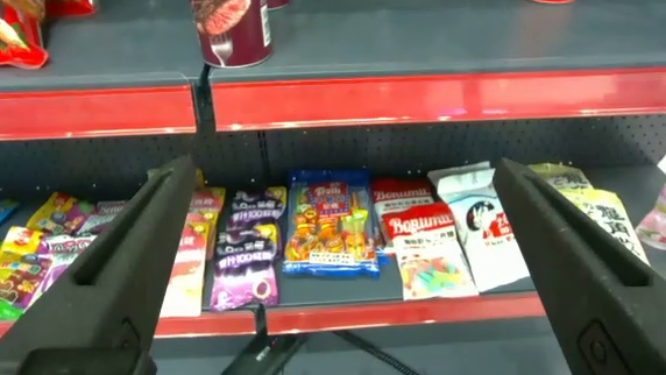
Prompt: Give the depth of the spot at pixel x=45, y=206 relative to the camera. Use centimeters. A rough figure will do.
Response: Approx. 73 cm.

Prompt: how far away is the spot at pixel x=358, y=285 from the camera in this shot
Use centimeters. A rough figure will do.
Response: Approx. 64 cm.

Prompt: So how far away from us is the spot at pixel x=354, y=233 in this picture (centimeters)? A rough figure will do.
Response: Approx. 68 cm.

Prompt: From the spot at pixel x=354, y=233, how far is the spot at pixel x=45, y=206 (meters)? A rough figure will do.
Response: Approx. 0.61 m.

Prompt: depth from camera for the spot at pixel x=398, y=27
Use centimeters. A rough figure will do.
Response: Approx. 40 cm.

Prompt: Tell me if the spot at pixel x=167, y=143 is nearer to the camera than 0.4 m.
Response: No.

